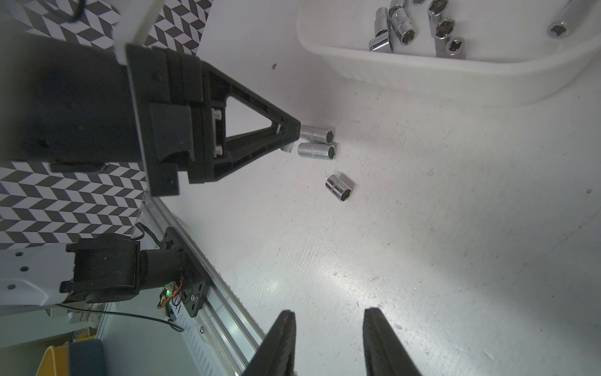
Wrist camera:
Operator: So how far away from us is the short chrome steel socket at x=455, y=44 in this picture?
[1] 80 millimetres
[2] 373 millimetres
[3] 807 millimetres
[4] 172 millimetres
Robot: 4
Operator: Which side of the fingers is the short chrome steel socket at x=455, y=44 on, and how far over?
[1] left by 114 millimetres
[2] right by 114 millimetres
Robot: 2
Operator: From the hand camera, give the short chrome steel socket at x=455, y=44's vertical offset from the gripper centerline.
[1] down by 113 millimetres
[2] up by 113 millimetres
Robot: 2
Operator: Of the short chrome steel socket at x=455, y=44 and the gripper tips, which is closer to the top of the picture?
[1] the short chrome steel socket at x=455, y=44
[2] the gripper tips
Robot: 1
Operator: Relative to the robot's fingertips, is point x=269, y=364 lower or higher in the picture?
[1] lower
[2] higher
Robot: 1
